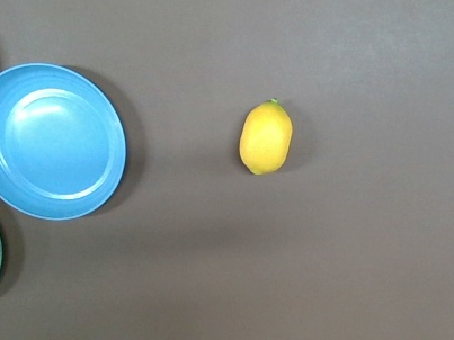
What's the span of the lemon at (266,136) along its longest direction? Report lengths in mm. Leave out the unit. 91
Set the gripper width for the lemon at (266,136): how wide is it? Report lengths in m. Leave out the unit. 0.057
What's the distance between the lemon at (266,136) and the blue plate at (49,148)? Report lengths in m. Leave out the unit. 0.297
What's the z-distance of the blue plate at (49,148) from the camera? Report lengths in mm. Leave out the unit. 570
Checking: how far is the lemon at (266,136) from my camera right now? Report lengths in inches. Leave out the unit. 19.8
